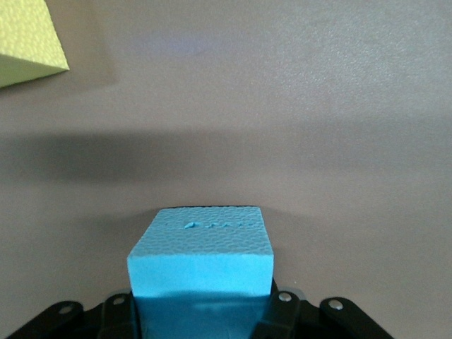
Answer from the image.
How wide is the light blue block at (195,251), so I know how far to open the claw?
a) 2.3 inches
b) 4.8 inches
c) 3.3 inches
a) 2.3 inches
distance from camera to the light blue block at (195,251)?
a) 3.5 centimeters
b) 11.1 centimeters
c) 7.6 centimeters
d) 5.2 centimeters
b) 11.1 centimeters
